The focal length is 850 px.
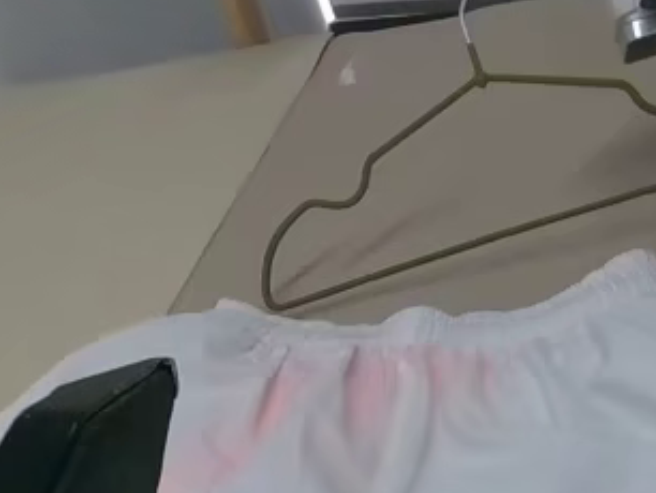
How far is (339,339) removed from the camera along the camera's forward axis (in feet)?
1.391

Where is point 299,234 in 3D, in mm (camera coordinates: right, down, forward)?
(-19, -7, 550)

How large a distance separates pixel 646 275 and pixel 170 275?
0.305 metres

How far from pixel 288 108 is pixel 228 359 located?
349mm

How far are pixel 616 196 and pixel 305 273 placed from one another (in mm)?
185

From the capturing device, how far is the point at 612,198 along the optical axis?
477mm

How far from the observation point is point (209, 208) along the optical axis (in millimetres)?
616

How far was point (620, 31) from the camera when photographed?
0.416m

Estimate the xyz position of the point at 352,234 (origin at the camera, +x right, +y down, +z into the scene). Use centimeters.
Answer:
(1.5, -0.7, 53.1)

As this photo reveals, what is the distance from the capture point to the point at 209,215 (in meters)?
0.610

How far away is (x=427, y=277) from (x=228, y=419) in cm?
14.2

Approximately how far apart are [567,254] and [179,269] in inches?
9.84

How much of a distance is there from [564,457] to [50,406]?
0.287 meters

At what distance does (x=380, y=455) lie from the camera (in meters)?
0.358

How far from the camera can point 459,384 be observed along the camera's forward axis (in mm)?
377

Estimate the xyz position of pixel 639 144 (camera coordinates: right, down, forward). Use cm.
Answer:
(18.9, -6.2, 51.5)

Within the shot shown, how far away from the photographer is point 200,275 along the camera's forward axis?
54.7 cm

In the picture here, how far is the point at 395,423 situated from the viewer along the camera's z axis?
37.0cm
